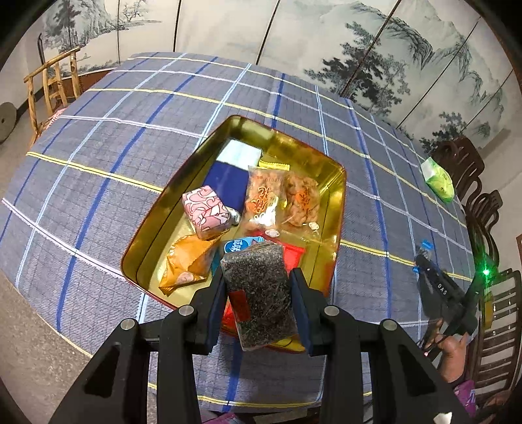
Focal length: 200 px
how wide the pink-patterned pack at (207, 212) is?
about 0.034 meters
How far off is the dark speckled packet at (258, 290) from whoever took this picture?
about 0.103 meters
Which is more close to camera, the plaid-cloth bench at (98, 157) or the pink-patterned pack at (207, 212)?
the pink-patterned pack
